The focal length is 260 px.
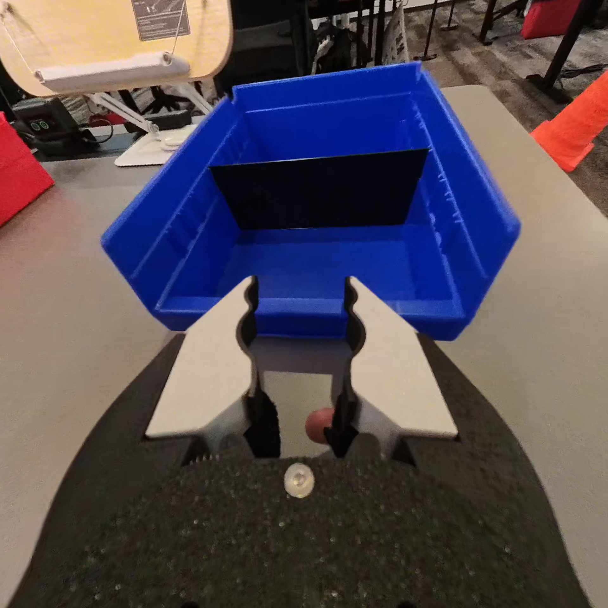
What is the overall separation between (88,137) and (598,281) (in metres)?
0.849

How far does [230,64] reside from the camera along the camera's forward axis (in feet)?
4.481

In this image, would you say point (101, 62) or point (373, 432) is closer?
point (373, 432)

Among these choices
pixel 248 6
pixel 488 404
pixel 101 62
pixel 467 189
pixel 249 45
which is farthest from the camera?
pixel 249 45

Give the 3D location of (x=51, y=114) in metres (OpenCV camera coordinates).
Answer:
(-0.484, -0.362, 0.489)

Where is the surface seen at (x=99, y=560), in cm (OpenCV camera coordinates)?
(-3.2, 4.0, 4.0)

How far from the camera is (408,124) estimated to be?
0.925ft

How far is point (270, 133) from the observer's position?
0.331m

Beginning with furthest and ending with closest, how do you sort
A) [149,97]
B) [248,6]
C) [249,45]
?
[149,97] > [249,45] > [248,6]

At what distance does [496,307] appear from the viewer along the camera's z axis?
202 mm

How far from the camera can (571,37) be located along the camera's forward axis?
5.607 ft

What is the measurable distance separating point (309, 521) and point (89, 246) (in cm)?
41.0

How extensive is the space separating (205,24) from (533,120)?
7.671 feet

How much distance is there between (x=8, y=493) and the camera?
0.548 feet

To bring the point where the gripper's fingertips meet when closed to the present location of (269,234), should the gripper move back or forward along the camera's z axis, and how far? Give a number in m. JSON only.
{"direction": "forward", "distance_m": 0.138}

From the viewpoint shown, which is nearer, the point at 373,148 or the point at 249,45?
the point at 373,148

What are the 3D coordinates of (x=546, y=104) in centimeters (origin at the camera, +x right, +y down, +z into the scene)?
(172.8, -141.9, 181.9)

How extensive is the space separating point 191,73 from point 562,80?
3151 mm

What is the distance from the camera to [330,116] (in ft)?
1.021

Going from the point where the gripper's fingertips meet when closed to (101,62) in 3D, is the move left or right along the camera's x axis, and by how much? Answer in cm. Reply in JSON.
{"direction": "left", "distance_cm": 25.5}

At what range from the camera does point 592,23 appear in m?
2.760

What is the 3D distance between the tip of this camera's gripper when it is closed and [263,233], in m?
0.162

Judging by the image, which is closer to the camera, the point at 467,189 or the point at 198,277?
the point at 467,189

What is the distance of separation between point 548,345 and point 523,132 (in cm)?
34.6

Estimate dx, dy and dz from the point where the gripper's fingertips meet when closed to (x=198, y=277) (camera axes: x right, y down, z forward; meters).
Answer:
(-0.091, -0.008, 0.069)

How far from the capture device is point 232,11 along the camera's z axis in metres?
1.221

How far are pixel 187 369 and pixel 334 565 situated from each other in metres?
0.059
